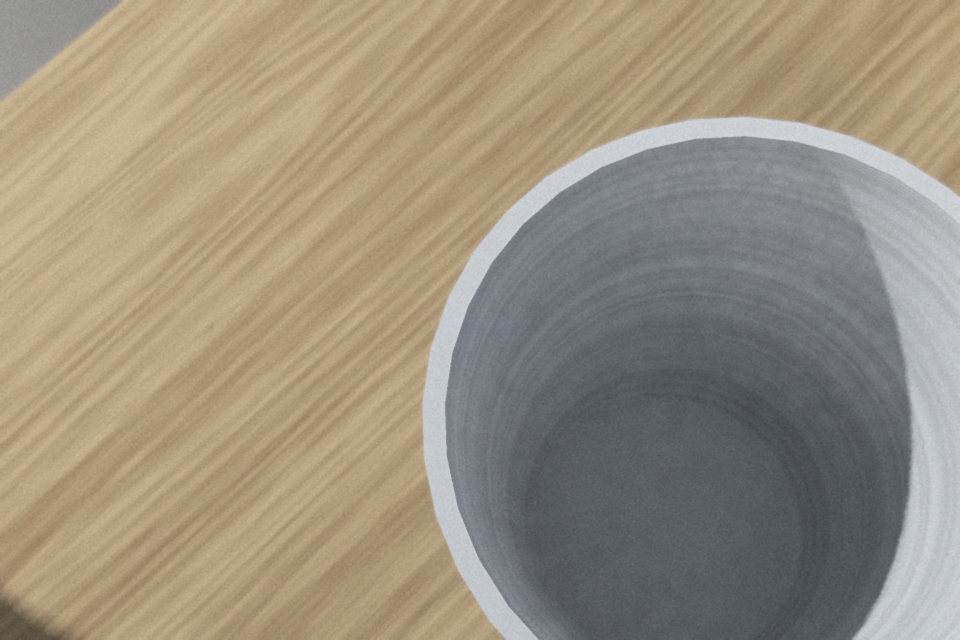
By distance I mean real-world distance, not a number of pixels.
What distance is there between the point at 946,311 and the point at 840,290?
2.2 cm

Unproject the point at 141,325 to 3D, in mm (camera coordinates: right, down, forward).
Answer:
(-76, 1, 284)

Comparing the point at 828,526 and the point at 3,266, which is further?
the point at 3,266

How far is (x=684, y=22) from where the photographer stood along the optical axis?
0.304 m

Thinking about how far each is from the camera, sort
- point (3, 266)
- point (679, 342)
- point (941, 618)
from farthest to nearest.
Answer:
point (3, 266)
point (679, 342)
point (941, 618)

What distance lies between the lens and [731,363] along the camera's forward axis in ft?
0.817

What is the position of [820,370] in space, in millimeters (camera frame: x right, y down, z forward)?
(62, 9, 230)

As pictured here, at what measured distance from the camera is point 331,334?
282mm

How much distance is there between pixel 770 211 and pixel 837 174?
0.052 feet

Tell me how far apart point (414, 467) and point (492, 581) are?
11.2 cm

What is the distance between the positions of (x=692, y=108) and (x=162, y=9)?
0.427ft

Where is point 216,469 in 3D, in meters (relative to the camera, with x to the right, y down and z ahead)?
(-0.057, 0.032, 0.274)

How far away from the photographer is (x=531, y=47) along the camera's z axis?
11.92 inches

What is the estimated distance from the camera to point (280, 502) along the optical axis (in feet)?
0.890

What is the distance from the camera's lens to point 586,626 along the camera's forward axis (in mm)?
258

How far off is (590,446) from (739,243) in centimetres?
7.5

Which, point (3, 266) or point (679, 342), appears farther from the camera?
point (3, 266)

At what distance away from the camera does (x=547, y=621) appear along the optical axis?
7.79 inches

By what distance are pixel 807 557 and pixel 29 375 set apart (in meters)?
0.171

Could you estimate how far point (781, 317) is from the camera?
225mm

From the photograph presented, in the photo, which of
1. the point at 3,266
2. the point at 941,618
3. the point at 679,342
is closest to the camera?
the point at 941,618

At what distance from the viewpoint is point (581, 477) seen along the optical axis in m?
0.267

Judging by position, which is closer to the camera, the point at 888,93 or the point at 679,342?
the point at 679,342
